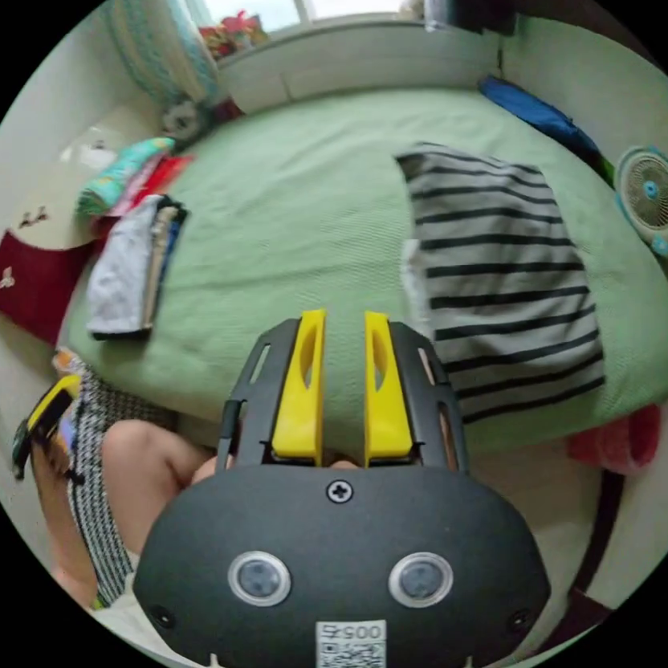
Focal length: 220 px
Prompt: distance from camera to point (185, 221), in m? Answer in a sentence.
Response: Measured from the camera, point (185, 221) is 0.521 metres away.

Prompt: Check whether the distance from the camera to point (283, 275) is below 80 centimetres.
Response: Yes.

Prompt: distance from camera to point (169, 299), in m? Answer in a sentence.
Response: The camera sees point (169, 299) at a depth of 0.424 metres.

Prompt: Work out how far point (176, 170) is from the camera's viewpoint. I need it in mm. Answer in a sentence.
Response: The z-distance from the camera to point (176, 170) is 761 millimetres.

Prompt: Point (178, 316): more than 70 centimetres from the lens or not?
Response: No.

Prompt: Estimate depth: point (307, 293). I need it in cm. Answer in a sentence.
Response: The distance between the lens and point (307, 293) is 32.2 centimetres.

